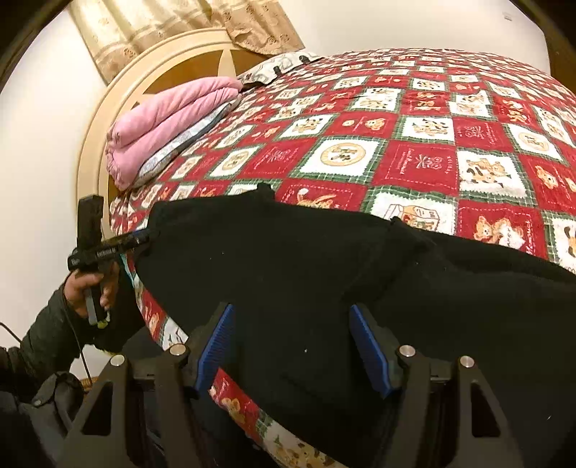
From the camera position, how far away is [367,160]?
0.22m

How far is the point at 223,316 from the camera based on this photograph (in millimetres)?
103

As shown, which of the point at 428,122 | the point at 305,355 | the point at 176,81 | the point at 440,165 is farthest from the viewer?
the point at 176,81

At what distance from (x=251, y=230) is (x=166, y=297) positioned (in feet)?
0.46

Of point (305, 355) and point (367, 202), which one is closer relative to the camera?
point (305, 355)

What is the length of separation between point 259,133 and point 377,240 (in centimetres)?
35.8

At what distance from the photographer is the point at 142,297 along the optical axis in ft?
1.00

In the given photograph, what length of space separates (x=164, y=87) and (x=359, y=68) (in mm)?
906

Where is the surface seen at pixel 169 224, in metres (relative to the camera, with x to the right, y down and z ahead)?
(-0.174, -0.034, 0.285)

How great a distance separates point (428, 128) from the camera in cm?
21.8

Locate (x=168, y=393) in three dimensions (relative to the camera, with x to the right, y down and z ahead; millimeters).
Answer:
(-38, 45, 49)

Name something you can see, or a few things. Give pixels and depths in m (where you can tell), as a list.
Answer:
- folded pink blanket (169, 119): 0.550 m
- headboard (107, 119)

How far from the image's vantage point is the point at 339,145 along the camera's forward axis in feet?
0.82

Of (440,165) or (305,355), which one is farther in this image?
(440,165)

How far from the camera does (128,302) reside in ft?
1.92

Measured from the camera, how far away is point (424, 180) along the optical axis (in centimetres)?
17.1

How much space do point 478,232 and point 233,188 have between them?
283 mm

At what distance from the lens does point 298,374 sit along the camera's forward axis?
0.12 meters
